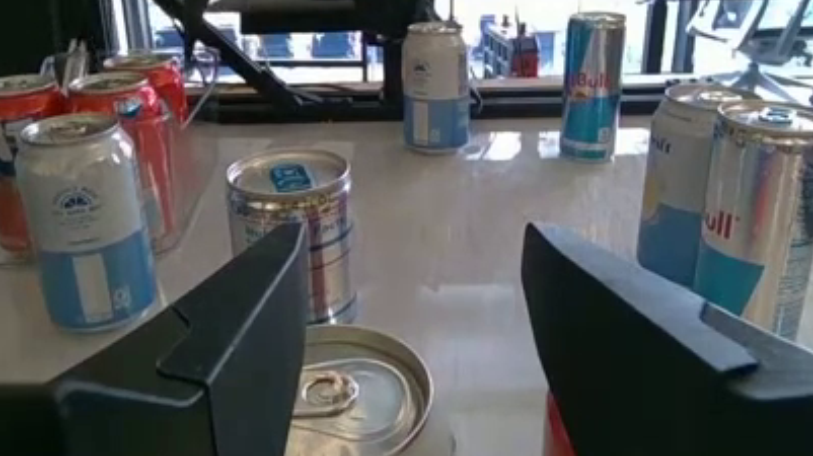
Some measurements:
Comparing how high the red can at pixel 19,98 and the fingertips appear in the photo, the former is higher.
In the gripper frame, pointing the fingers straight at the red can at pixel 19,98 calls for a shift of 24.2 cm left and 7.3 cm down.
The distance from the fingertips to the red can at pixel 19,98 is 41.2 cm.
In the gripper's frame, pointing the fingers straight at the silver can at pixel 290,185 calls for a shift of 4.0 cm left and 5.5 cm down.
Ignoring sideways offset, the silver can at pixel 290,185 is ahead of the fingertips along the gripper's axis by 14.7 cm.
